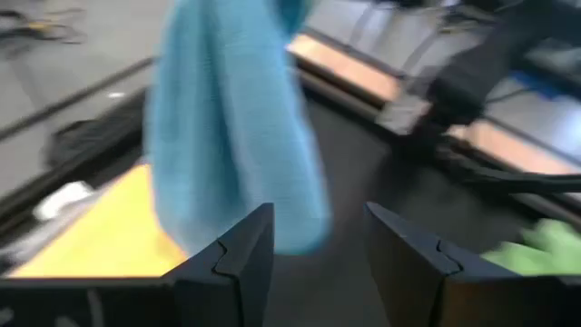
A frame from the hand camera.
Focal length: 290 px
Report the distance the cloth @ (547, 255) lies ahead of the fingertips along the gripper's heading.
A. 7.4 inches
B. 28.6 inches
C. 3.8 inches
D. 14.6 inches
A.
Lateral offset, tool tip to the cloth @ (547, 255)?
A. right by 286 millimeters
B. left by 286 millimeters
A.
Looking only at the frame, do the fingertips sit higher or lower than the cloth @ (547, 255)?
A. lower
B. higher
B.
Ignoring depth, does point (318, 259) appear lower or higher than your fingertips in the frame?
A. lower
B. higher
A.
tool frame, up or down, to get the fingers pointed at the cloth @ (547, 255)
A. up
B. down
B.
